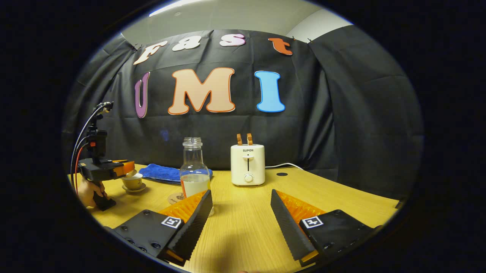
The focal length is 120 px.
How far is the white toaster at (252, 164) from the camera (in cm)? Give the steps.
True size ≈ 12.6 cm
Opposite edges: (231, 165), (264, 164)
Size in the image = sqrt((264 - 231)^2 + (165 - 164)^2) = 33 px
Depth = focal length * true size / size in the image = 120 * 12.6 / 33 = 45.8 cm
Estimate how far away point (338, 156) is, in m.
0.601
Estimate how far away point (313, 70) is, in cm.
66.3
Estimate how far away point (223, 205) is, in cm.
28.9
